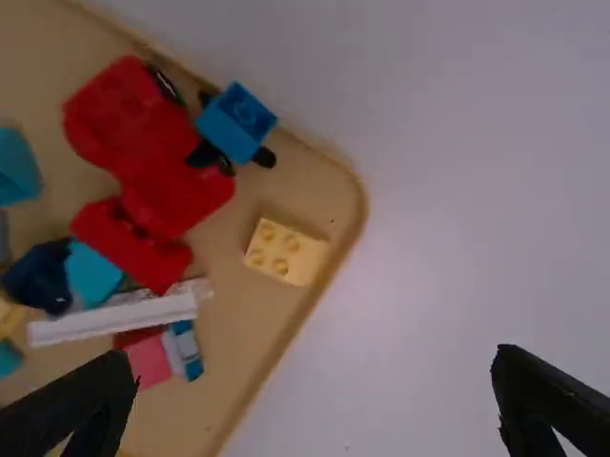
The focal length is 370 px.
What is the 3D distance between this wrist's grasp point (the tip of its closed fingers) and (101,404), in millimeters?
49

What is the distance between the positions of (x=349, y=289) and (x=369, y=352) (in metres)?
0.051

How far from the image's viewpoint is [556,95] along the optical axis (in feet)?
0.749

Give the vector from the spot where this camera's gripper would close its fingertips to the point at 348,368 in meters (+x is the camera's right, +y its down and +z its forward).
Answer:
(0.025, 0.064, 0.173)

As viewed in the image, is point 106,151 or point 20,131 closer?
point 106,151

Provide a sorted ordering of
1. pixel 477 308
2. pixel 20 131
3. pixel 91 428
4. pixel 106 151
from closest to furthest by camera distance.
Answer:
pixel 91 428 < pixel 106 151 < pixel 20 131 < pixel 477 308

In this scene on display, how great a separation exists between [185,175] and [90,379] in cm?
14.3

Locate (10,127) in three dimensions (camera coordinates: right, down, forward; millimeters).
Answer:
(-181, -63, 220)

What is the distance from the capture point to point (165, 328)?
23.6cm

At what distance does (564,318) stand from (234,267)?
23.5 cm

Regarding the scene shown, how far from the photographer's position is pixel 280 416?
0.276m

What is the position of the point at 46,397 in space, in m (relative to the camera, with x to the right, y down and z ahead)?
(-0.048, 0.030, 0.067)

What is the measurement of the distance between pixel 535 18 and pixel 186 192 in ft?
0.748

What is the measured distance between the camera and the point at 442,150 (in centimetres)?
23.4

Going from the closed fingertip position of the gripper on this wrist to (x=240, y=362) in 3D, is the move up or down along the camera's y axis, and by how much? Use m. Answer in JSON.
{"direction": "down", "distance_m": 0.057}

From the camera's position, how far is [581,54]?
0.733ft

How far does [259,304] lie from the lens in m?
0.251

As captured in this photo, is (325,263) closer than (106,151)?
No

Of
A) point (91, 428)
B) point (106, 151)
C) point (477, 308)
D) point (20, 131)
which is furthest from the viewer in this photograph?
point (477, 308)

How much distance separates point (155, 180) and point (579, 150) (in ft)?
0.856

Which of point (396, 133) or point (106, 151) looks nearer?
point (106, 151)

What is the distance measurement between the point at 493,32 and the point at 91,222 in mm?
256

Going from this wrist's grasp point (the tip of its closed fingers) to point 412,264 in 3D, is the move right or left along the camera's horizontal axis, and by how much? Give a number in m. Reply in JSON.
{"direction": "right", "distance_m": 0.066}

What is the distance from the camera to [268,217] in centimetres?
23.8

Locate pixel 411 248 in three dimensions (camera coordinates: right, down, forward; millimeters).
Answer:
(65, 11, 248)

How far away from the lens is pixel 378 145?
0.232 metres

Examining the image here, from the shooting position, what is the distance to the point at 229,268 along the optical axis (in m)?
0.245
